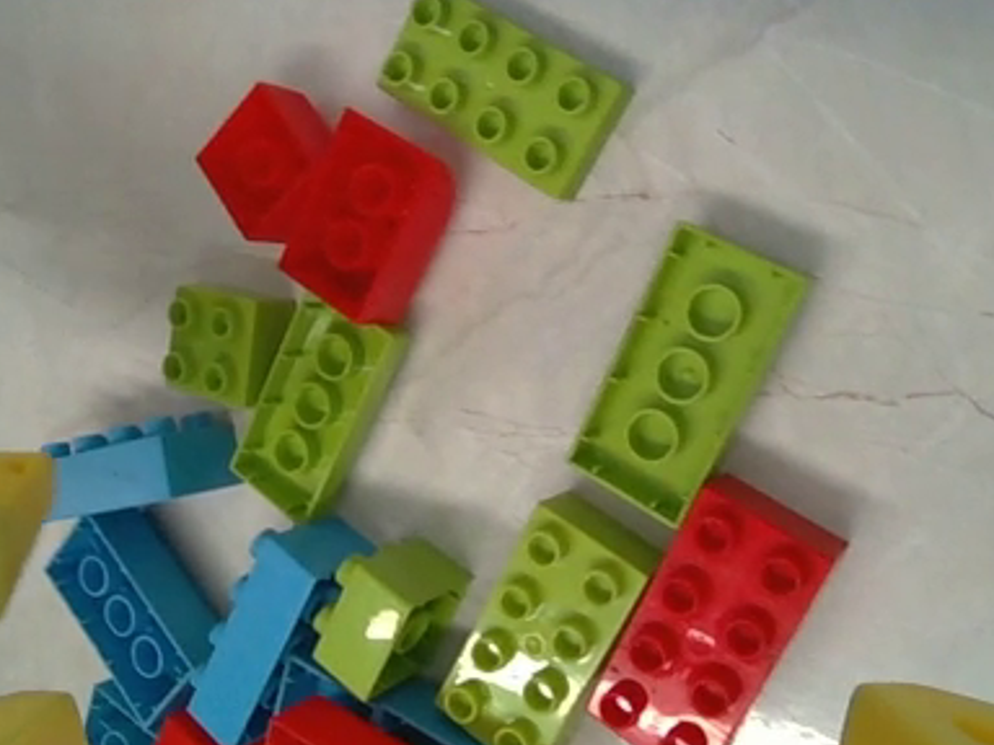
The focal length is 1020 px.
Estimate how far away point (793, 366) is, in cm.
23.1
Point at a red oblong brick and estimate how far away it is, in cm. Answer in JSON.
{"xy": [715, 627], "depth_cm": 22.2}
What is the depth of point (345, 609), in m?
0.260
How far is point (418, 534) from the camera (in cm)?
28.5
